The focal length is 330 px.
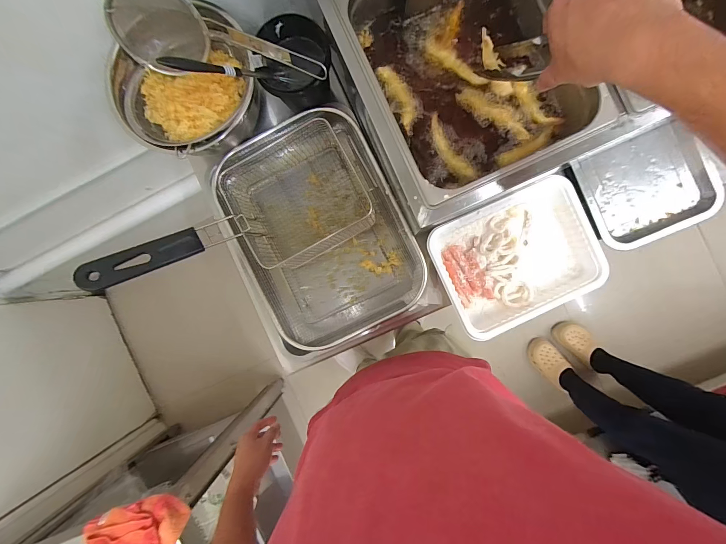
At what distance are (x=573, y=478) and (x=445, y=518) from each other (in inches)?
3.44

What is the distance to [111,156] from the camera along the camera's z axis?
1.311 metres

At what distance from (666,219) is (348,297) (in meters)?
0.571

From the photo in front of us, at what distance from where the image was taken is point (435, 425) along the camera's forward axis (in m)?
0.300

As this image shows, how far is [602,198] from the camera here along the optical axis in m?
0.573

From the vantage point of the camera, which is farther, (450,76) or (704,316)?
(704,316)

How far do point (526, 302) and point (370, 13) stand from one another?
0.515 metres

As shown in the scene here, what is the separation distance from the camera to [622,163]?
570 millimetres

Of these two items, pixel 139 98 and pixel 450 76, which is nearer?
pixel 450 76

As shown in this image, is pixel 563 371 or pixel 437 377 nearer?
pixel 437 377

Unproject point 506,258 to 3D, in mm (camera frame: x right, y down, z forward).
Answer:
(248, -23, 564)

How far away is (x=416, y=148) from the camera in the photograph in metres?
0.497

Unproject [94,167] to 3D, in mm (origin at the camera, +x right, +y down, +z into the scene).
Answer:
(-1053, -408, 1277)

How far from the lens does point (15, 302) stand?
112.5 centimetres

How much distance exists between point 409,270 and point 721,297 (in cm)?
141.6

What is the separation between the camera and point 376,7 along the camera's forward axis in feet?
1.596

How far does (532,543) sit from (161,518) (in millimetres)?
756

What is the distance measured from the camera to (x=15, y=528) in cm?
93.3

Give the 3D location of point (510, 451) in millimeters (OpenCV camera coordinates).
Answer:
(112, 136, 248)

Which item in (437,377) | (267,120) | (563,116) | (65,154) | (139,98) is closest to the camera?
(437,377)

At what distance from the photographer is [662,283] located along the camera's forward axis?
129.9 centimetres

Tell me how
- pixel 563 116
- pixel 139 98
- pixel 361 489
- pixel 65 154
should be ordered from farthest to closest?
1. pixel 65 154
2. pixel 139 98
3. pixel 563 116
4. pixel 361 489

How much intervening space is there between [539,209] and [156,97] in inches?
26.52
